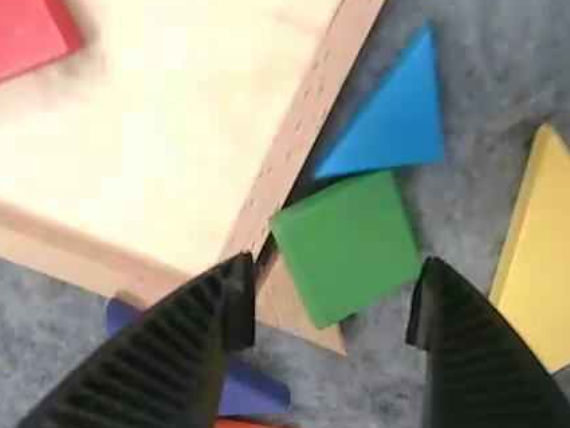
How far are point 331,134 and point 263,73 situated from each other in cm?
2.6

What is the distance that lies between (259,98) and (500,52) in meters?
0.064

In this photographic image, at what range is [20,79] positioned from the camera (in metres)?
0.161

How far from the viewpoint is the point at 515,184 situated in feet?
0.569

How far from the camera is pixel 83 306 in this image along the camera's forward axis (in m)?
0.194

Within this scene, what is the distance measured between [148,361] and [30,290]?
0.112 metres

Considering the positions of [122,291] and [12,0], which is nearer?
[12,0]

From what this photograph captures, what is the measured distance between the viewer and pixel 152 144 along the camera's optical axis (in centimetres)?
16.8

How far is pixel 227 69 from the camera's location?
159 mm

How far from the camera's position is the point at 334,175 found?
0.164 meters

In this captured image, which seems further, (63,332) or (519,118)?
(63,332)

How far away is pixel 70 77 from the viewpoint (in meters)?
0.160

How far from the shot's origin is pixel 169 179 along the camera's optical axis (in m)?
0.173

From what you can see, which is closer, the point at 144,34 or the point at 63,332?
the point at 144,34

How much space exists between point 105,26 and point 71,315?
0.093 metres

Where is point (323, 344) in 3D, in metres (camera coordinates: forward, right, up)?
(0.193, 0.012, -0.040)

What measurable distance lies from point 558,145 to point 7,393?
0.190m

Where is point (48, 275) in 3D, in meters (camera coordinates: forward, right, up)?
(0.189, -0.072, -0.019)

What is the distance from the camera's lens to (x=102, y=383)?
0.297 ft

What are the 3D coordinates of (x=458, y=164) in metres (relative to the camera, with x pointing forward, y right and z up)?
(0.171, 0.049, 0.014)

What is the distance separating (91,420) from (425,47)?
11.3cm
